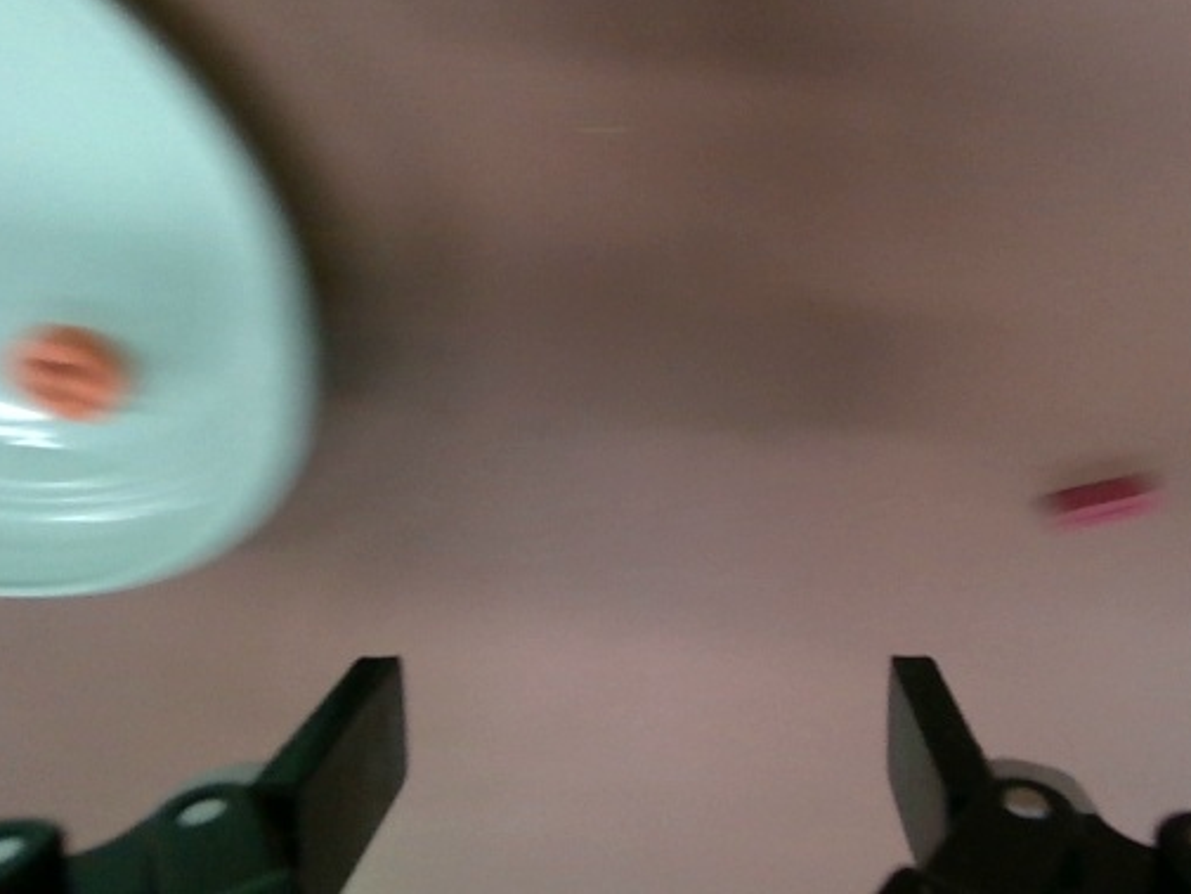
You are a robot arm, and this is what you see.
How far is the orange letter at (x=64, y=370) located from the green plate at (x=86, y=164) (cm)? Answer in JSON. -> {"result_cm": 6.1}
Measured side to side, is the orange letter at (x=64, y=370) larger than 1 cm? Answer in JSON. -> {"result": true}
